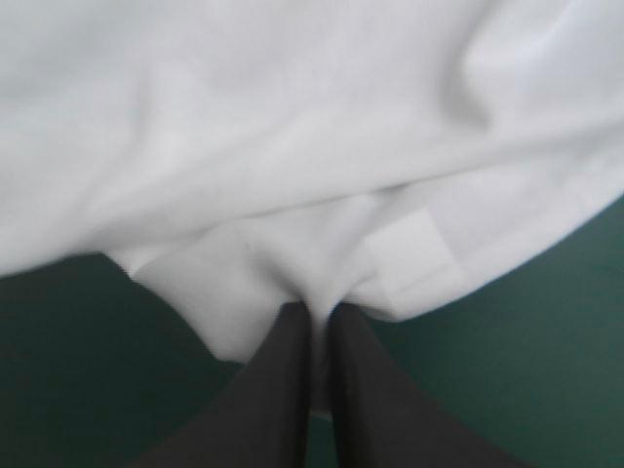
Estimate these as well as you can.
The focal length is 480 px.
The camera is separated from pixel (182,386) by 8.1 in.
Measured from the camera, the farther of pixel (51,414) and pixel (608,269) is pixel (51,414).
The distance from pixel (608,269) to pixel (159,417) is 7.4 in.
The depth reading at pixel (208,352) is 7.9 in.
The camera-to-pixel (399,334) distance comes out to 7.4 in.
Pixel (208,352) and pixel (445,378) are 3.8 in apart.
